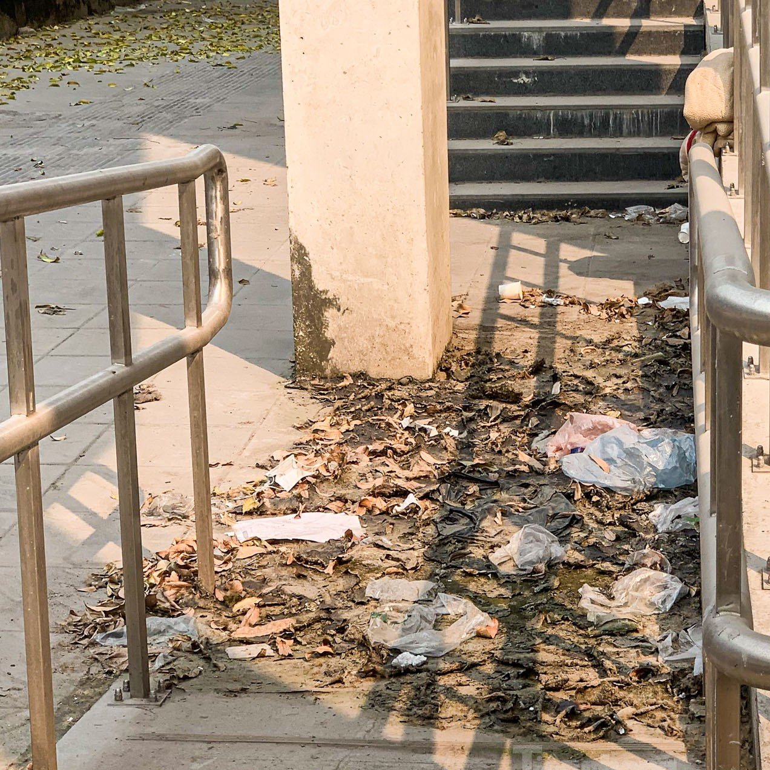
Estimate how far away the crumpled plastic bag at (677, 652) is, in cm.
731.2
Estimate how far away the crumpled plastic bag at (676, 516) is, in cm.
908.6
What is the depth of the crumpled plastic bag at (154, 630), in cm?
739.1
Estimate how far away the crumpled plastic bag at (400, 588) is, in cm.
798.0
